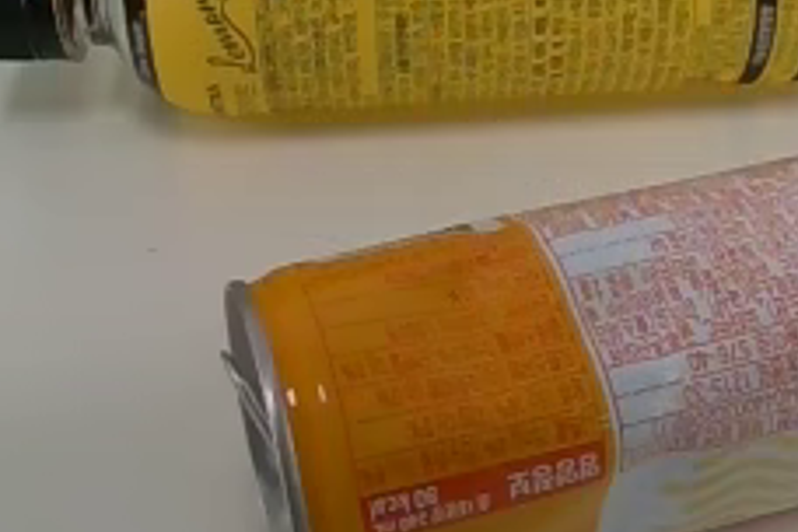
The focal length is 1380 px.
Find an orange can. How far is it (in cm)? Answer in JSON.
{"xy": [677, 365], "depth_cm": 19.1}
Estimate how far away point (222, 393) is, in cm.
25.9
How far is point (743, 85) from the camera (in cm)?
33.8
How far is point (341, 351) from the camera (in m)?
0.19
